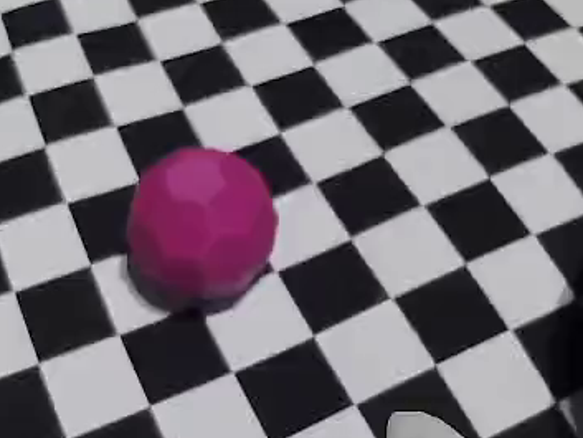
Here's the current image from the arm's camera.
how wide the pink ball is? Tell me briefly.
Roughly 3 centimeters.
